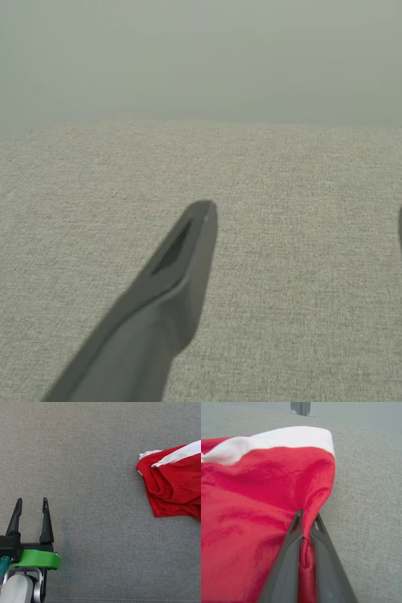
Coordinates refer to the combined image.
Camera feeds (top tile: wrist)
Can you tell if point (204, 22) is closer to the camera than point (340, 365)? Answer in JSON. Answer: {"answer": false}
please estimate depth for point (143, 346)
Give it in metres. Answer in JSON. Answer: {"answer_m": 0.074}
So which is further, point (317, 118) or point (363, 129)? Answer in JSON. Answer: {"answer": "point (317, 118)"}
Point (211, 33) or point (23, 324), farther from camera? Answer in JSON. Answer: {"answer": "point (211, 33)"}
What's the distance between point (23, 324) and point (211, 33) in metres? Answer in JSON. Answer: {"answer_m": 0.541}
